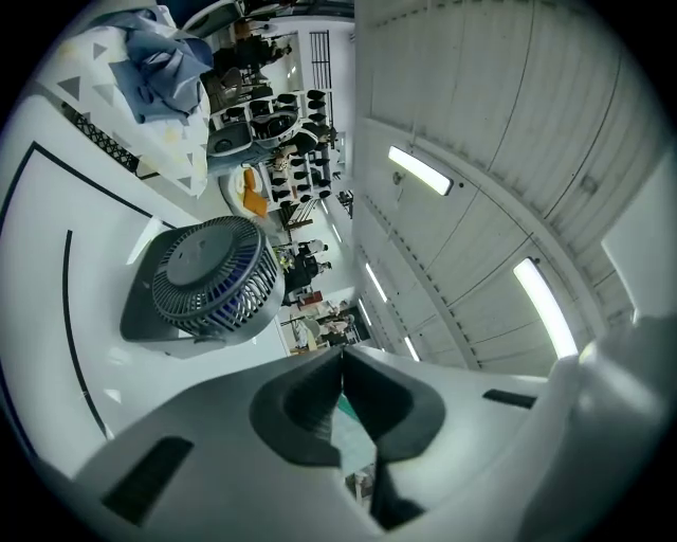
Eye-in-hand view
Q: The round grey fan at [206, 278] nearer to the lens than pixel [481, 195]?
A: yes
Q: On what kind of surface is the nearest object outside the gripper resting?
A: It is resting on a white surface marked with black lines.
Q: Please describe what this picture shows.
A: A fisheye view, turned on its side, shows a gripper with dark jaws near a grey fan on a white surface, with a patterned cloth, a cluttered room and a ceiling with bright lights beyond.
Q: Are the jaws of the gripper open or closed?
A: Closed, or nearly so.
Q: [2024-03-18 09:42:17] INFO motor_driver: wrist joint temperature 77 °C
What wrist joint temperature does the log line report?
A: The log line reports a wrist joint temperature of 77 °C.
